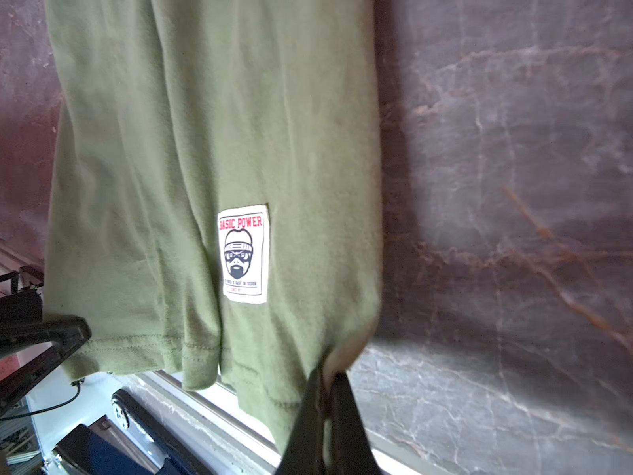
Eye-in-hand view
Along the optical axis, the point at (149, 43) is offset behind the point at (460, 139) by two inches.
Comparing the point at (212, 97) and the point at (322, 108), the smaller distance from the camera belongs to the point at (322, 108).
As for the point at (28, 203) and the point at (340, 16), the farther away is the point at (28, 203).
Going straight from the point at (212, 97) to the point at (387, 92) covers three inches.
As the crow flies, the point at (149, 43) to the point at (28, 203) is fourteen inches.
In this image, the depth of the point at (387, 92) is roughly four inches.
